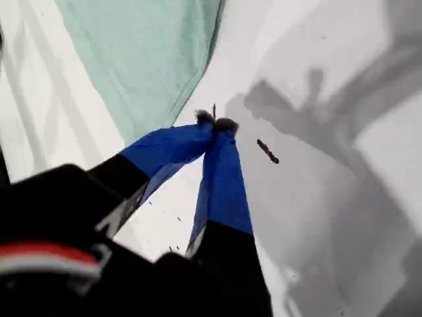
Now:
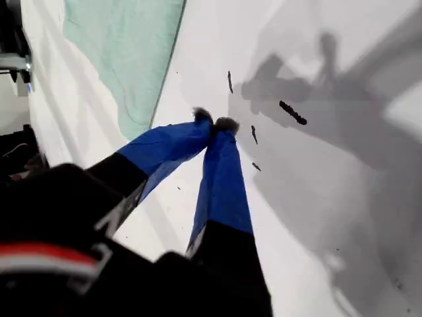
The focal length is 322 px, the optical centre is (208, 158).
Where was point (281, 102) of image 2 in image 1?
[258, 140]
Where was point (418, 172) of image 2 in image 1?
[368, 217]
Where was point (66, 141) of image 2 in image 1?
[29, 137]
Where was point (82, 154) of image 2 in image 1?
[47, 155]
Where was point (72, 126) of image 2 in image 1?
[39, 123]
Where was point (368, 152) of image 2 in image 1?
[330, 194]
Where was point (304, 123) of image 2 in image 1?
[277, 162]
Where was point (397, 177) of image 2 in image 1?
[351, 219]
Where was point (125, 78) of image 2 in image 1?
[109, 89]
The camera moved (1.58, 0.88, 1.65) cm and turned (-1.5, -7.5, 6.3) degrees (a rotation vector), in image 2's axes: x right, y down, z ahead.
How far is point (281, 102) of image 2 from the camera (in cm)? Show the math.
In image 1: (258, 140)
Lens distortion: small
Corrected for the turn = (258, 140) rotated by (1.5, 7.5, -6.3) degrees = (300, 123)
Shift in y = 123 - 102 = 21 px
Pixels from centre = 123 - 158 = -35 px
Depth = (focal length · move down - pixels from centre · move ahead) / shift = (322 · 0.88 - (-35) · 1.65) / 21 = (283.36 - (-57.75)) / 21 = 341.11 / 21 = 16.2 cm
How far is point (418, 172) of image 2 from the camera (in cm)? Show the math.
In image 1: (368, 217)
Lens distortion: small
Corrected for the turn = (368, 217) rotated by (1.5, 7.5, -6.3) degrees = (429, 191)
Shift in y = 191 - 172 = 19 px
Pixels from centre = 191 - 158 = 33 px
Depth = (focal length · move down - pixels from centre · move ahead) / shift = (322 · 0.88 - 33 · 1.65) / 19 = (283.36 - 54.45) / 19 = 228.91 / 19 = 12.0 cm
